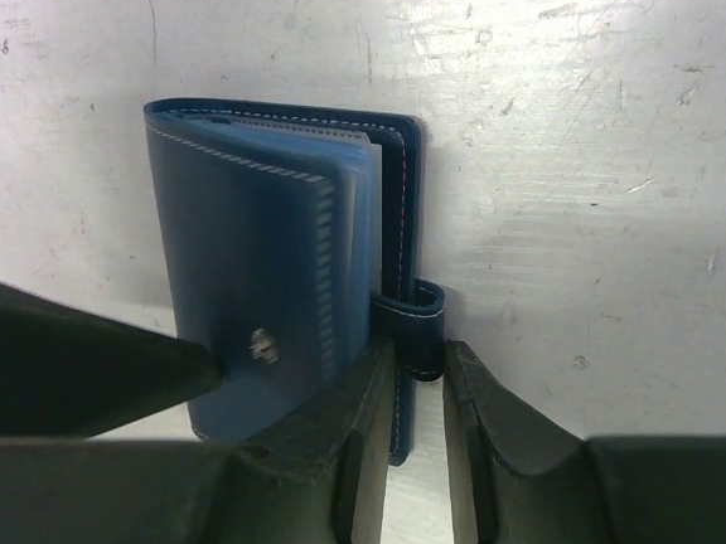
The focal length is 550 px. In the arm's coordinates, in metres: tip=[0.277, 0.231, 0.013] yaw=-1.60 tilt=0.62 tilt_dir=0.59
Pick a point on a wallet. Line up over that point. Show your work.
Wallet: at (289, 180)
Where the gripper would land: (417, 350)
Gap right in the picture ≈ -0.021 m
Gap up in the picture ≈ 0.048 m
Picture right, in the arm's axes = (cos(yaw), sin(yaw)) = (cos(-1.60), sin(-1.60)) = (-0.029, -1.000)
Picture up, in the arm's axes = (-sin(yaw), cos(yaw)) = (1.000, -0.029)
Move = gap right · picture right + gap up · picture up = -0.021 · (-0.029, -1.000) + 0.048 · (1.000, -0.029) = (0.049, 0.020) m
Goal = tip + move = (0.277, 0.231) + (0.049, 0.020) = (0.326, 0.251) m
Distance to move = √(0.049² + 0.020²) = 0.053 m
Lined up to begin with (within 0.02 m)? 0.053 ≥ 0.02, so no
